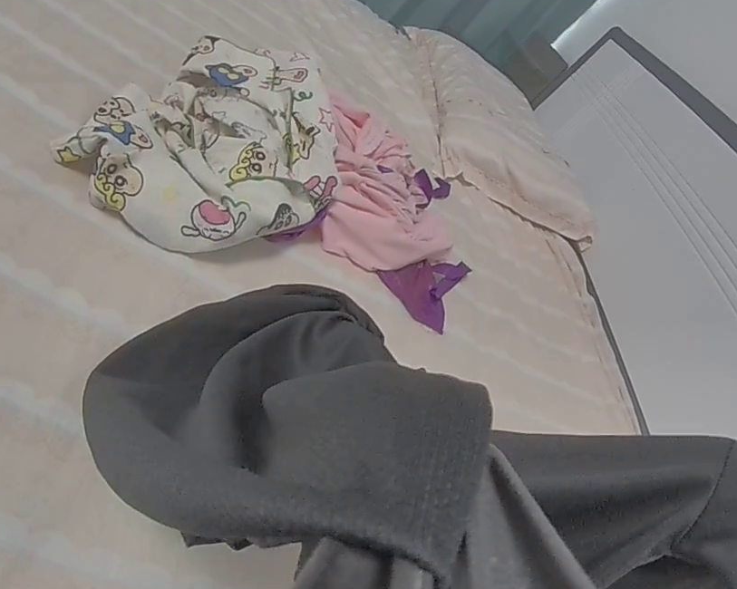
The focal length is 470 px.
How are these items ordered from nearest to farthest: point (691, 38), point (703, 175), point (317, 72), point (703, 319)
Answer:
point (317, 72), point (703, 319), point (703, 175), point (691, 38)

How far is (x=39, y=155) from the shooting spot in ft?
1.135

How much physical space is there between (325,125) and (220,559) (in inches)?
15.70

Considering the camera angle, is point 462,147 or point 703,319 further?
point 462,147

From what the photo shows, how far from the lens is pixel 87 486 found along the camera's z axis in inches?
10.35

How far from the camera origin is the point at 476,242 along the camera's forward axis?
750 mm

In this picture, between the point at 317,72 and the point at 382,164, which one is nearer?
the point at 317,72

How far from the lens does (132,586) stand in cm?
24.7

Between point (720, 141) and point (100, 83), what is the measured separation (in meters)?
1.026

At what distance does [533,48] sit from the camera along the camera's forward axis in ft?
4.813

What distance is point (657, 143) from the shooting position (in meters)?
0.872

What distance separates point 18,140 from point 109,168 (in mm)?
94

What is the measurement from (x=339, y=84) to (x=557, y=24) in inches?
47.68

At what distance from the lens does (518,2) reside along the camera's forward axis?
1.421m

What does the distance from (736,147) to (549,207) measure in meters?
0.401

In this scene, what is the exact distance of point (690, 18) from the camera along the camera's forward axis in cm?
92.9

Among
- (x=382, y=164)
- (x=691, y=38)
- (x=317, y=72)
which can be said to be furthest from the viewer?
(x=691, y=38)

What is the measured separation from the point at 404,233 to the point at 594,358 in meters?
0.452

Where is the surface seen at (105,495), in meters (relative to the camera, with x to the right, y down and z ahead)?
(-0.160, 0.125, 0.267)

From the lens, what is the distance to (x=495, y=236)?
31.73 inches

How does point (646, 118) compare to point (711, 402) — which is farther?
point (646, 118)

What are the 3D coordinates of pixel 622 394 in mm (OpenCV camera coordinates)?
(420, 183, 729)

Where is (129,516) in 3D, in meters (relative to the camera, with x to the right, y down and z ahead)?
(-0.146, 0.138, 0.269)
